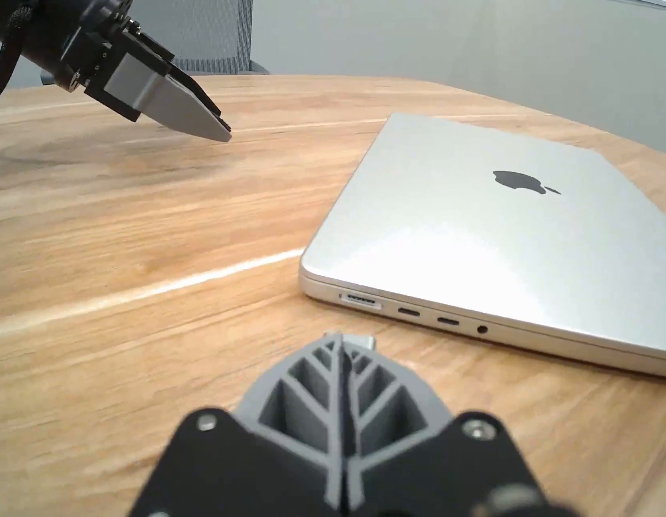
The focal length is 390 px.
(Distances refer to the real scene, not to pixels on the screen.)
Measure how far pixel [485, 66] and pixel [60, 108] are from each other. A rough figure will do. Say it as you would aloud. two hundred ninety-one centimetres
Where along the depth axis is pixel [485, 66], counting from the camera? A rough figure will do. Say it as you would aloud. two hundred sixty-two centimetres
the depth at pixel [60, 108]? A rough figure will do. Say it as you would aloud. thirty-seven centimetres
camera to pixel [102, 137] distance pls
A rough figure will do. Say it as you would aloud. thirty centimetres
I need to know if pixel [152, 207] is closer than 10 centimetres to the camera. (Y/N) N
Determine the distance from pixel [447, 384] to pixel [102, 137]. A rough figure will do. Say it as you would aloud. thirty-two centimetres
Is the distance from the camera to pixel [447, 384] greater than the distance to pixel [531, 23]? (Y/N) N
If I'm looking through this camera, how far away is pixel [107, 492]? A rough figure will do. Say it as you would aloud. nine centimetres
